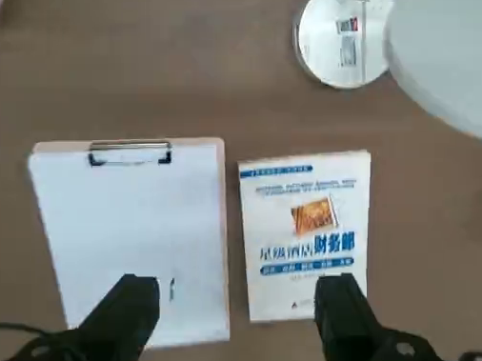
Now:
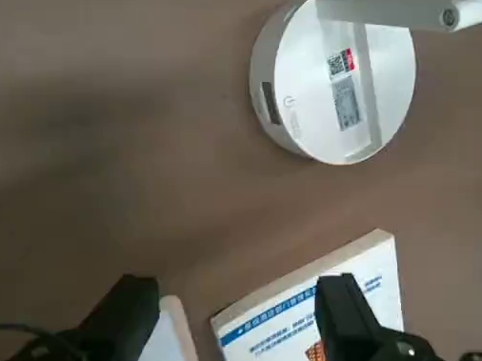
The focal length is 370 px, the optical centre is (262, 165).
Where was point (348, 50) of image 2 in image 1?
[355, 18]
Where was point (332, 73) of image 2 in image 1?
[341, 30]
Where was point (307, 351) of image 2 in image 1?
[292, 209]
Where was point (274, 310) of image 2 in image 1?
[276, 169]
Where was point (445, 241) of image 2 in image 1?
[420, 183]
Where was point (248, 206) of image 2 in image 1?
[276, 101]
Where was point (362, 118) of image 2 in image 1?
[358, 63]
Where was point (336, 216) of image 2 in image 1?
[333, 130]
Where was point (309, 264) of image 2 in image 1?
[306, 153]
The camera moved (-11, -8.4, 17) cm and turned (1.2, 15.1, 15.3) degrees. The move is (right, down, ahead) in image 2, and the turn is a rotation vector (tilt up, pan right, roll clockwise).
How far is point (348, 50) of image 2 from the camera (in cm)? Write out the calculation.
Same point in image 1: (355, 18)
Lens distortion: small
Corrected for the turn = (355, 18) rotated by (-1.2, -15.1, -15.3) degrees = (217, 23)
Disparity in x = 217 - 348 = -131 px
Pixels from centre = 217 - 262 = -45 px
Depth = (focal length * move right - pixels from centre * move ahead) / disparity = (370 * (-11) - (-45) * 17) / (-131) = (-4070 - (-765)) / (-131) = -3305 / (-131) = 25.2 cm
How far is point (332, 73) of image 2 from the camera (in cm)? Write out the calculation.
Same point in image 1: (341, 30)
Lens distortion: small
Corrected for the turn = (341, 30) rotated by (-1.2, -15.1, -15.3) degrees = (207, 37)
Disparity in x = 207 - 332 = -125 px
Pixels from centre = 207 - 262 = -55 px
Depth = (focal length * move right - pixels from centre * move ahead) / disparity = (370 * (-11) - (-55) * 17) / (-125) = (-4070 - (-935)) / (-125) = -3135 / (-125) = 25.1 cm
